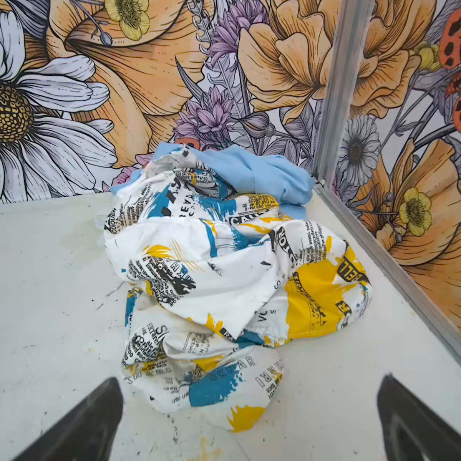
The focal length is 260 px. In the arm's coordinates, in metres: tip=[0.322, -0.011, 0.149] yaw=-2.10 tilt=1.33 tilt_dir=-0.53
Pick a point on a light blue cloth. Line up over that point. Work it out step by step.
Light blue cloth: at (270, 175)
Spot straight below the gripper: below the image
Gap right in the image ≈ 0.030 m
Gap up in the image ≈ 0.266 m
Image right, in the arm's axes = (cos(yaw), sin(yaw)) = (cos(-2.10), sin(-2.10)) = (-0.505, -0.863)
Image up, in the arm's axes = (-sin(yaw), cos(yaw)) = (0.863, -0.505)
Move = gap right · image right + gap up · image up = 0.030 · (-0.505, -0.863) + 0.266 · (0.863, -0.505) = (0.214, -0.160) m
New position = tip + move = (0.322, -0.011) + (0.214, -0.160) = (0.536, -0.171) m
Distance to move = √(0.214² + (-0.160)²) = 0.267 m
Lined up already (within 0.02 m)? 0.267 ≥ 0.02, so no
